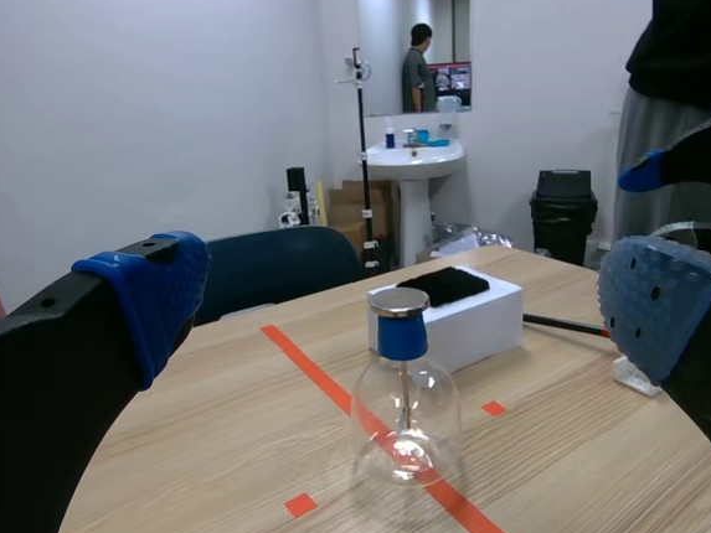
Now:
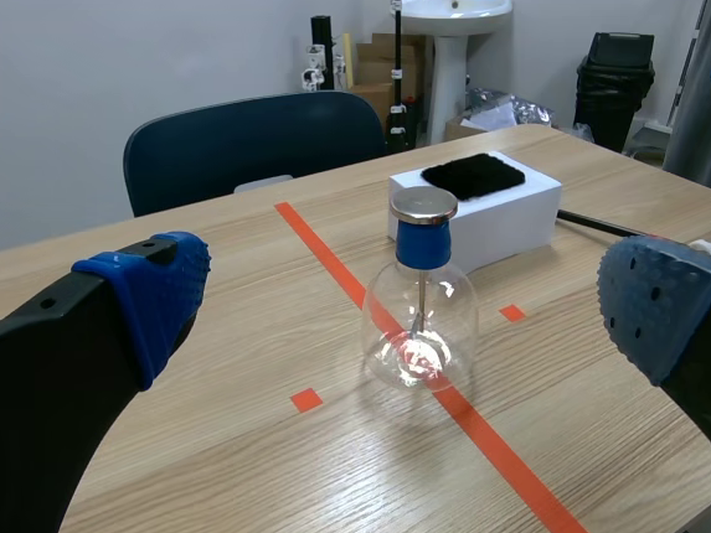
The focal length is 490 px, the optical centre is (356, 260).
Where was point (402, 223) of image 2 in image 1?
[381, 318]
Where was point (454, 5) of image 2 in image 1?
[413, 154]
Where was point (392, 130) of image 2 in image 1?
[367, 264]
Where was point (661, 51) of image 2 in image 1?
[599, 183]
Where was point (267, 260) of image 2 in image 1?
[255, 377]
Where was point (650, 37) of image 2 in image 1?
[587, 172]
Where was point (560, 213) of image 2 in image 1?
[526, 317]
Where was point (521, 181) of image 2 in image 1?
[486, 288]
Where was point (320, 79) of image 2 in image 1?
[297, 221]
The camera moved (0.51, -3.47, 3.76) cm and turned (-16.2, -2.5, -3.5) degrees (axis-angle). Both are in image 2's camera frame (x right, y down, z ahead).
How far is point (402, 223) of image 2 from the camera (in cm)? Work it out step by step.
In image 1: (381, 318)
Lens distortion: small
Without the rotation = (381, 318) rotated by (16.2, 2.5, 3.5) degrees = (404, 181)
Disparity in y = 181 − 223 = -42 px
Pixels from centre = 181 − 260 = -79 px
Depth = (focal length × move down − pixels from centre × move ahead) ÷ disparity = (490 × (-3.47) − (-79) × 3.76) ÷ (-42) = (-1700.3 − (-297.04)) ÷ (-42) = -1403.26 ÷ (-42) = 33.4 cm
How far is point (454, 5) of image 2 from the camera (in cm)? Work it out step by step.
In image 1: (413, 154)
Lens distortion: small
Without the rotation = (413, 154) rotated by (16.2, 2.5, 3.5) degrees = (454, -1)
Disparity in y = -1 − 5 = -6 px, too small to triangulate
Estimated depth ≈ 233.8 cm
